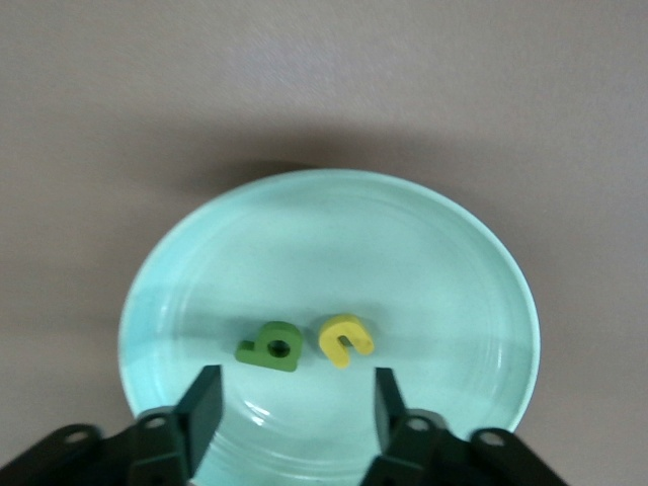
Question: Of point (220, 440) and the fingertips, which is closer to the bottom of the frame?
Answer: Point (220, 440) is closer to the bottom edge than the fingertips.

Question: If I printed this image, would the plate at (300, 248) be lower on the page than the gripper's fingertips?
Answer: No.

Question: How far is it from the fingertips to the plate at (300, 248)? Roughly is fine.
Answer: Close to 6 centimetres.

